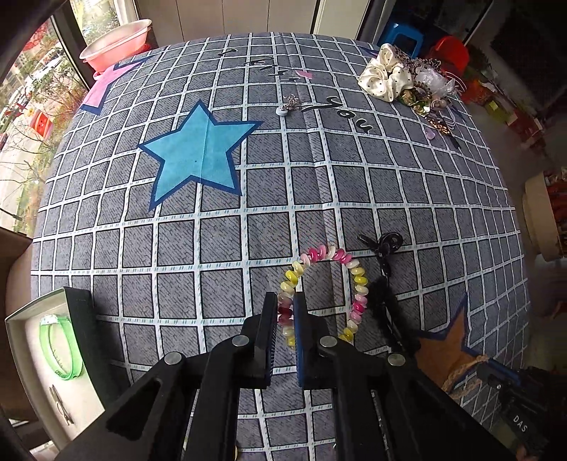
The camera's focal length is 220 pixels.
**Question:** Pixel (335, 137) is it farther from camera than pixel (152, 301)? Reply YES or NO.
**Answer:** YES

**Question:** Find the real distance, not the image one, between pixel (336, 357) and pixel (180, 165). A rough figure will do. Reply in plain English.
**Answer:** The actual distance between pixel (336, 357) and pixel (180, 165) is close to 20 centimeters.

**Question:** From where the camera stands, is pixel (278, 76) or pixel (459, 301) closer? Reply in plain English.
**Answer:** Between pixel (278, 76) and pixel (459, 301), the one closer to the camera is pixel (459, 301).

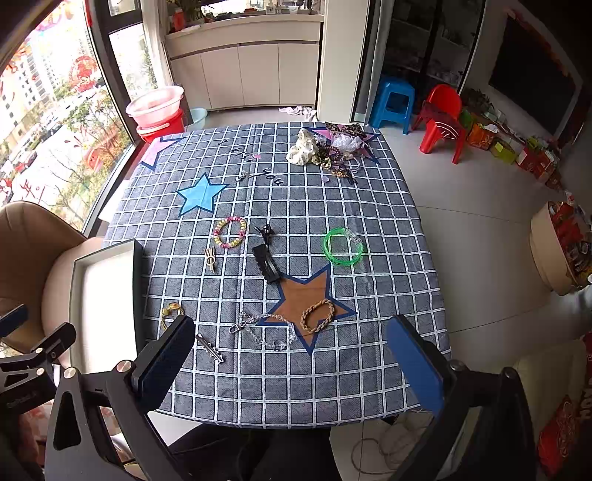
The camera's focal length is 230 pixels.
**Question:** Pixel (166, 384) is it farther from camera than pixel (125, 118)? Reply YES or NO.
**Answer:** NO

**Question:** Find the real distance, not the image one, between pixel (293, 370) and pixel (271, 391). A rough figure will do. Reply in plain English.
**Answer:** The actual distance between pixel (293, 370) and pixel (271, 391) is close to 5 centimeters.

**Question:** From where the camera stands, is pixel (278, 323) or pixel (271, 391) closer? Reply in plain English.
**Answer:** Between pixel (278, 323) and pixel (271, 391), the one closer to the camera is pixel (271, 391).

